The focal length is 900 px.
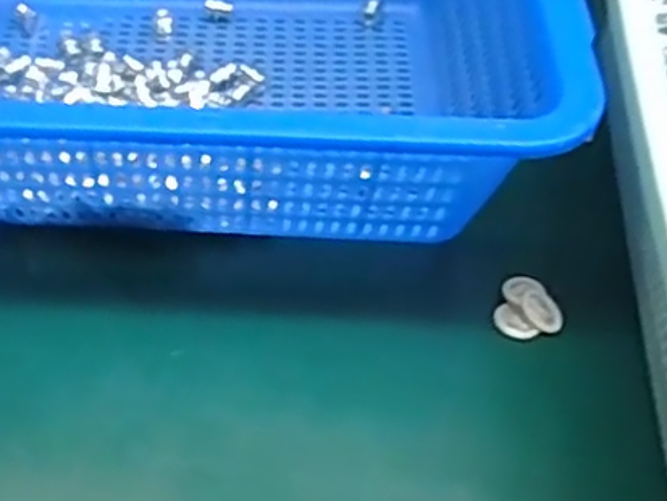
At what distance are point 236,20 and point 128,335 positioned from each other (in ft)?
0.787

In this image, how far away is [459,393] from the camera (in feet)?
1.331

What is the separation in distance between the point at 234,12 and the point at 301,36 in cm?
4.4

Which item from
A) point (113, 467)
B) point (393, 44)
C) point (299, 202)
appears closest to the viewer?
point (113, 467)

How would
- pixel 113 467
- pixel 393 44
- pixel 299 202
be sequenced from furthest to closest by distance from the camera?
pixel 393 44
pixel 299 202
pixel 113 467

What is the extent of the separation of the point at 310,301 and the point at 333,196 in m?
0.057

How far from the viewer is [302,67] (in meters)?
0.548

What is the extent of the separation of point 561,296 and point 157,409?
0.199 meters

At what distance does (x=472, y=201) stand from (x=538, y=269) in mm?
52

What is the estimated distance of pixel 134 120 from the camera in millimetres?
352

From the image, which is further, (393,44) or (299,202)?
(393,44)

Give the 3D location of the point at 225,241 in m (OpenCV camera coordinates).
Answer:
(-0.056, -0.005, 0.460)

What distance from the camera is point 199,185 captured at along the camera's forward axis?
0.405m

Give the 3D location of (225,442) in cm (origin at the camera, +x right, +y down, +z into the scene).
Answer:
(-4.7, 8.2, 38.0)

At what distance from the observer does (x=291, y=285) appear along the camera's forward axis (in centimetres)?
44.6

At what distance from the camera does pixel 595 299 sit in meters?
0.443

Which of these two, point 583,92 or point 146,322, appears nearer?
point 583,92

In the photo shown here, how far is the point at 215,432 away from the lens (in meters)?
0.382

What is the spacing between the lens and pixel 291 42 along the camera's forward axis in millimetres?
561

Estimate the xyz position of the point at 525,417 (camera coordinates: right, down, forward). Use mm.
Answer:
(80, 72, 397)

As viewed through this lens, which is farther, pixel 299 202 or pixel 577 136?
pixel 299 202

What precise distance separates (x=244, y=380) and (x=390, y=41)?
256 mm

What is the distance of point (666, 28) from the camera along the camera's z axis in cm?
40.8
